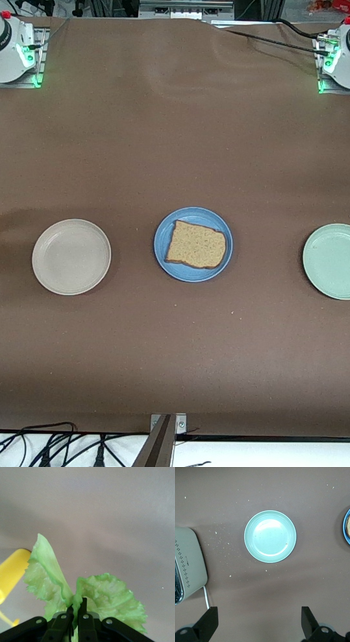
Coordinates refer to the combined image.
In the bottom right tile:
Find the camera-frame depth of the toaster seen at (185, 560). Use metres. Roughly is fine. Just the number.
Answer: 0.46
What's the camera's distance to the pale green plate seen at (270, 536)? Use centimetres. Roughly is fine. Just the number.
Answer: 55
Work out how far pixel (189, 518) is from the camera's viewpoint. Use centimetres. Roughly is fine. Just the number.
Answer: 57
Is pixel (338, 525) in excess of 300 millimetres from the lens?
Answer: Yes.
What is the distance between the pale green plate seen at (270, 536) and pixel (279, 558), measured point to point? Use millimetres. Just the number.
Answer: 92
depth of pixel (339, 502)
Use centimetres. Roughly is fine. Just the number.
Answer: 52
